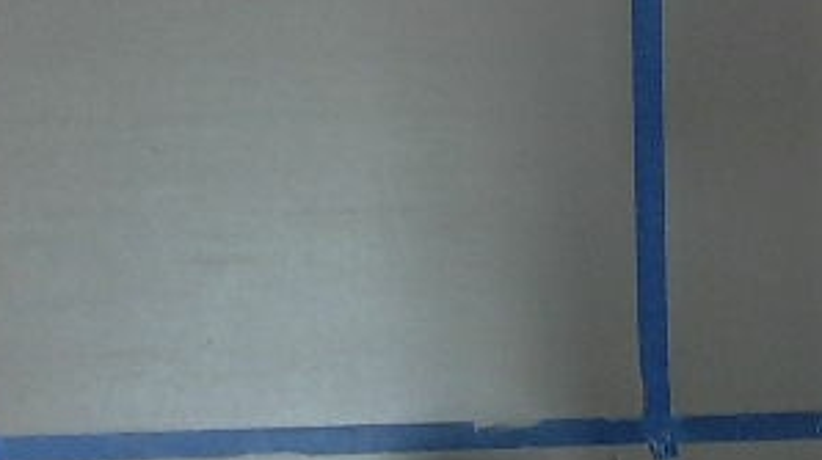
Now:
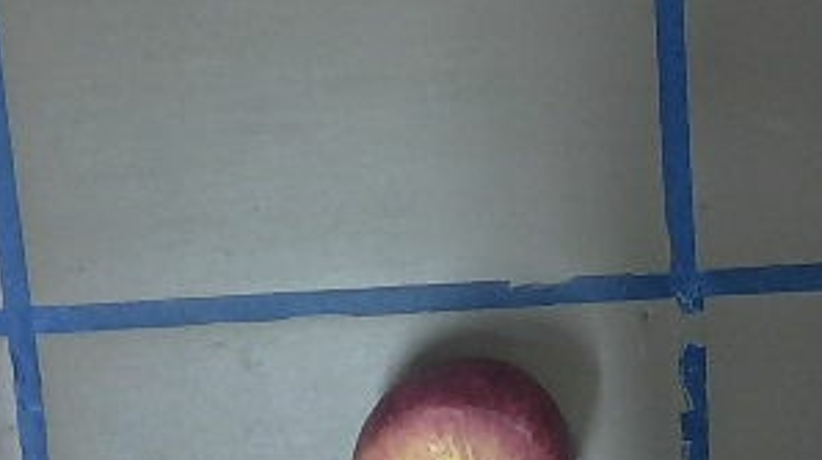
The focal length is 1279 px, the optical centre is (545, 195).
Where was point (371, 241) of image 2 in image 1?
[329, 377]
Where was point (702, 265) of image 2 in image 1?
[676, 411]
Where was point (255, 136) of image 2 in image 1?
[211, 265]
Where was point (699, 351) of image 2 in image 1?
out of view
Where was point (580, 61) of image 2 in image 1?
[554, 198]
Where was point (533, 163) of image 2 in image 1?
[502, 301]
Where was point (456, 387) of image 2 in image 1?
out of view
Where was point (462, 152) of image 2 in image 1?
[428, 288]
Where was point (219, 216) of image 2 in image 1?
[170, 347]
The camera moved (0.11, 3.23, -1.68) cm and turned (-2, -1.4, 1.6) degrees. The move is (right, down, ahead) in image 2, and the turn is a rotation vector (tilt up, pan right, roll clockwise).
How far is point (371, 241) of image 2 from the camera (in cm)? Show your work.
In image 1: (329, 377)
Lens distortion: small
With the camera's turn undone = (329, 377) rotated by (2, 1.4, -1.6) degrees = (366, 337)
Shift in y = 337 − 241 = 96 px
Pixels from centre = 337 − 195 = 142 px
Depth = (focal length × move down − pixels from centre × move ahead) ÷ shift = (1279 × 3.23 − 142 × (-1.68)) ÷ 96 = (4131.17 − (-238.56)) ÷ 96 = 4369.73 ÷ 96 = 45.5 cm
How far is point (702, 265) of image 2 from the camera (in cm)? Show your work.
In image 1: (676, 411)
Lens distortion: small
With the camera's turn undone = (676, 411) rotated by (2, 1.4, -1.6) degrees = (712, 362)
Shift in y = 362 − 265 = 97 px
Pixels from centre = 362 − 195 = 167 px
Depth = (focal length × move down − pixels from centre × move ahead) ÷ shift = (1279 × 3.23 − 167 × (-1.68)) ÷ 97 = (4131.17 − (-280.56)) ÷ 97 = 4411.73 ÷ 97 = 45.5 cm
